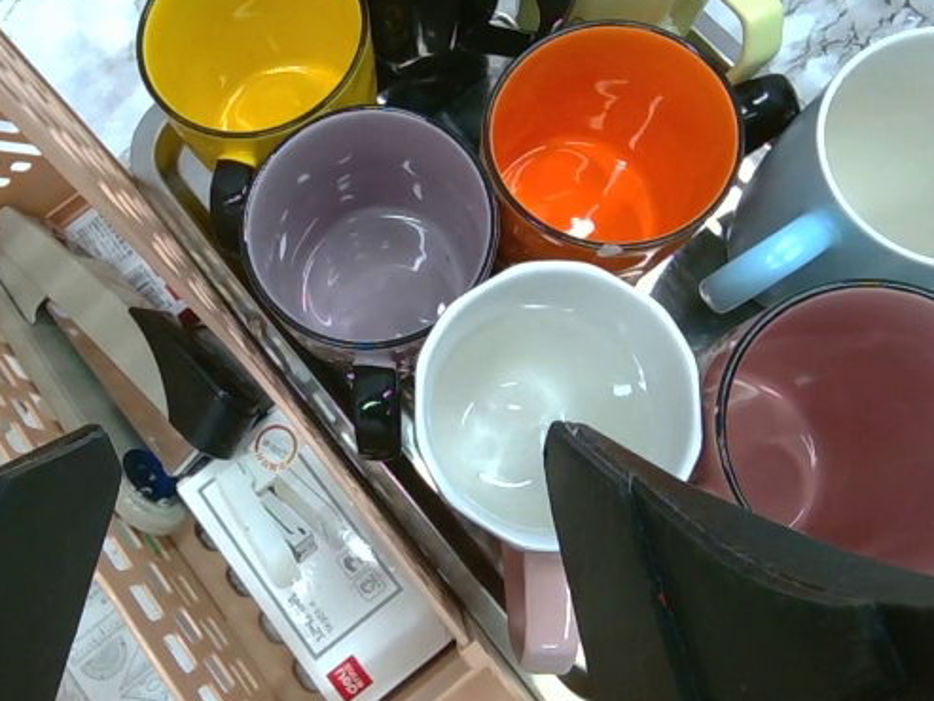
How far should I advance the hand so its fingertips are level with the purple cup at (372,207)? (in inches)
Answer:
~6.9 inches
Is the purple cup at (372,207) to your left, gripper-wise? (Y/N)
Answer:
N
